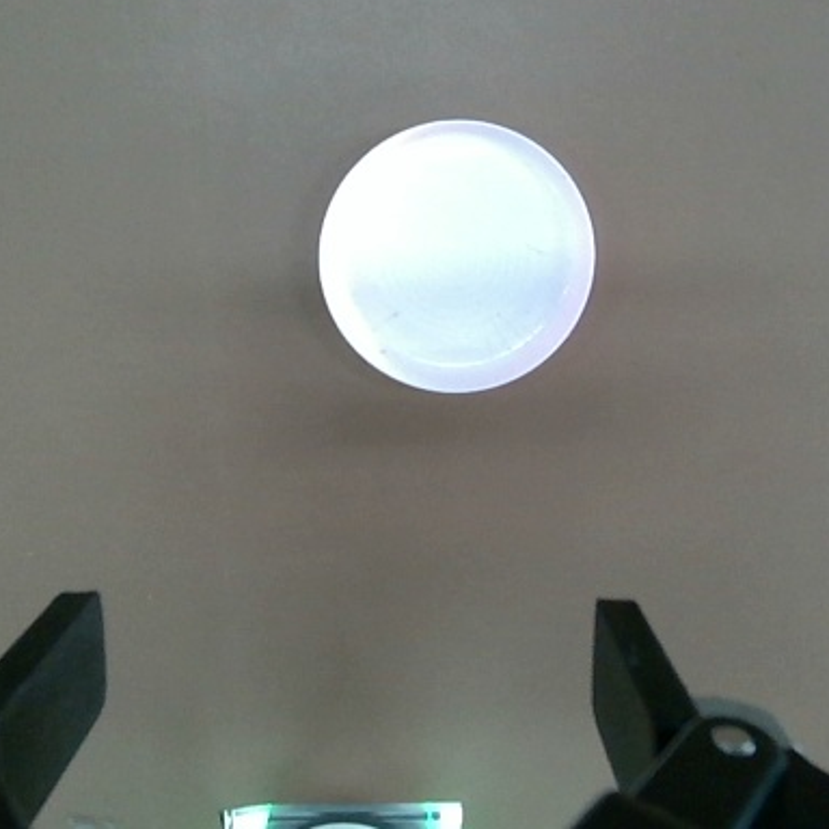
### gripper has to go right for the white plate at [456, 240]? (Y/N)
Y.

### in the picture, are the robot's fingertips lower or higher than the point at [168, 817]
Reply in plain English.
In the picture, the robot's fingertips appear higher than the point at [168, 817].

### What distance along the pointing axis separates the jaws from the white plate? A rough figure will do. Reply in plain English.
The fingertips would draw level with the white plate after a forward move of 0.41 meters.

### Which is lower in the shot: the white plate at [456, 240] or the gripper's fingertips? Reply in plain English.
The gripper's fingertips are lower in the shot.

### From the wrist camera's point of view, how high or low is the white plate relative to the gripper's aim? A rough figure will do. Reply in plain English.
The vertical component of the white plate's offset from the gripper axis, in the wrist image, is 0.06 meters up.

